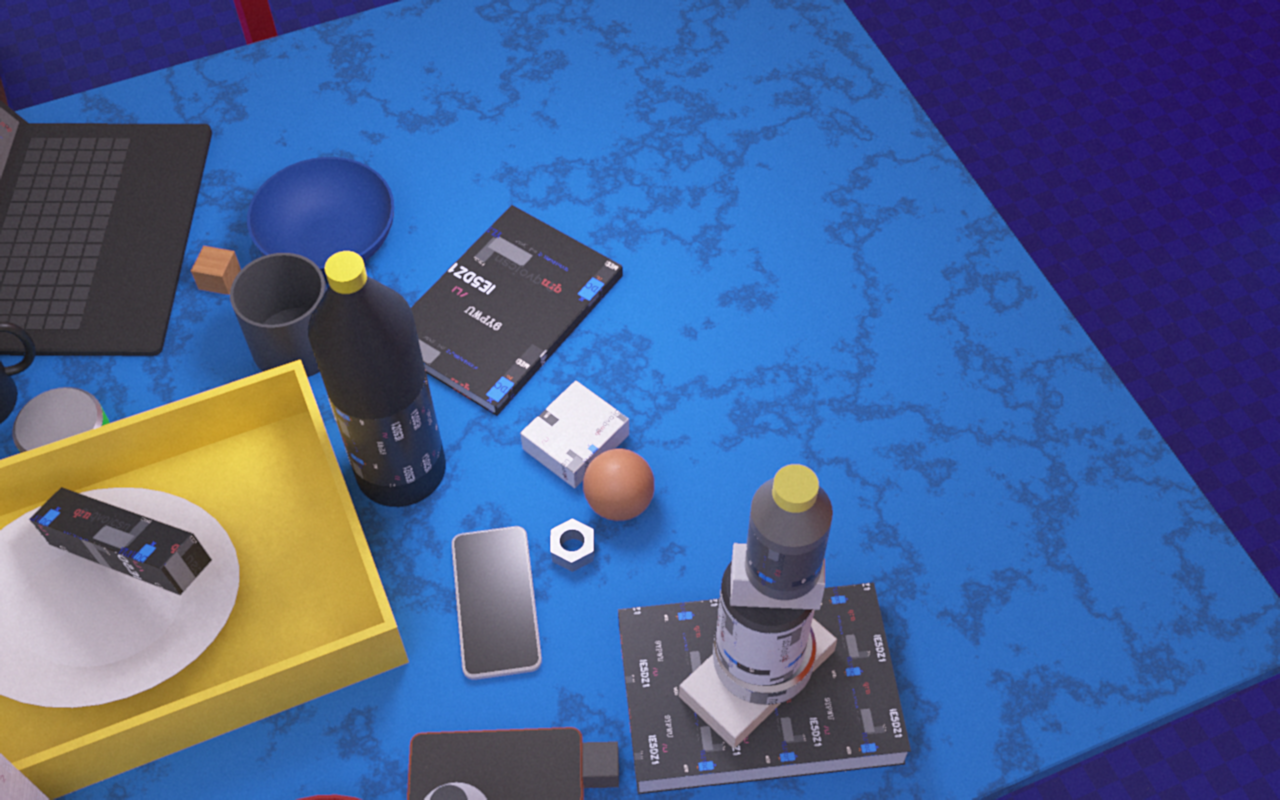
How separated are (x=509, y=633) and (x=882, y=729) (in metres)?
0.337

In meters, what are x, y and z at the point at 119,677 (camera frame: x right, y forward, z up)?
(-0.442, 1.253, -0.236)

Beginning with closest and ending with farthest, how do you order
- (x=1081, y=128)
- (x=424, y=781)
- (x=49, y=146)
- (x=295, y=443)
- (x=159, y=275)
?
(x=424, y=781) → (x=295, y=443) → (x=159, y=275) → (x=49, y=146) → (x=1081, y=128)

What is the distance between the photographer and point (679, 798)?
1244mm

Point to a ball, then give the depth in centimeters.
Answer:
[619, 484], 134.0 centimeters

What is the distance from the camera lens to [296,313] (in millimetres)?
1522

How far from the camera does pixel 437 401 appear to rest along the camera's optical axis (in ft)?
4.809

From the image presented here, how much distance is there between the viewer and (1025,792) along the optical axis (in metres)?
2.031

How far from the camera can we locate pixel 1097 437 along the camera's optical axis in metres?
1.437

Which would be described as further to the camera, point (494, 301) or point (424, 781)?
point (494, 301)

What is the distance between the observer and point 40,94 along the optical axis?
2.777 metres

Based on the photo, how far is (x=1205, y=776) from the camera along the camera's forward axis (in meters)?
2.041

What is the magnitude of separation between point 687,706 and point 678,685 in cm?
2.0

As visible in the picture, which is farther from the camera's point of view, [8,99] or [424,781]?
[8,99]

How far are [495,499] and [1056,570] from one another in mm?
527

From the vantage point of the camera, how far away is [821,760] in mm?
1228

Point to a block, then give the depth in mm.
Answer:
(600, 764), 1230 mm

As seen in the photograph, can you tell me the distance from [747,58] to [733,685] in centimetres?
81.7

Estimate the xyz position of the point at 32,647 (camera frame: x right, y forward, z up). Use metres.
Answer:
(-0.527, 1.279, -0.215)
